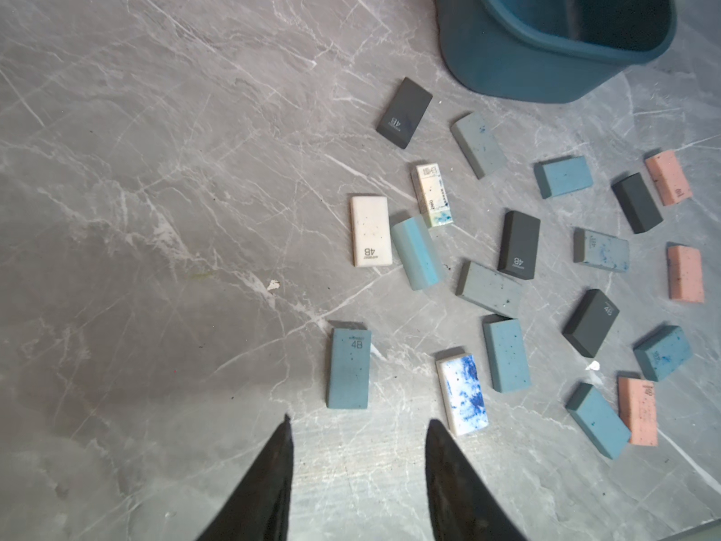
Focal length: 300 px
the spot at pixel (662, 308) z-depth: 26 cm
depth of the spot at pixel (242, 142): 20 cm
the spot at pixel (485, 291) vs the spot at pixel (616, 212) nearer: the spot at pixel (485, 291)
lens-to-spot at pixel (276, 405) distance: 18 cm
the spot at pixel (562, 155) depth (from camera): 26 cm
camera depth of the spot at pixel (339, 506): 18 cm
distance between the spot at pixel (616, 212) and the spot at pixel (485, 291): 16 cm
